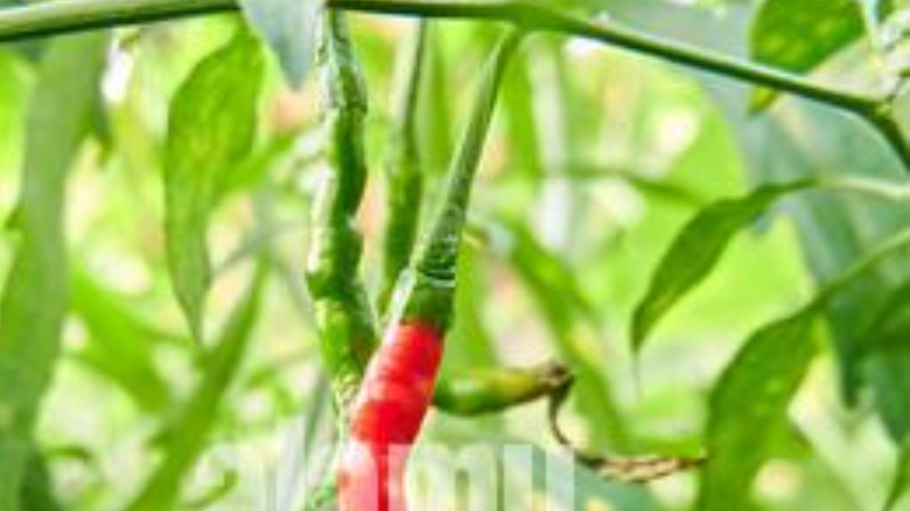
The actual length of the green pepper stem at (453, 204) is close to 3.9 cm.
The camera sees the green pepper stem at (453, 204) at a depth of 36.2 cm.
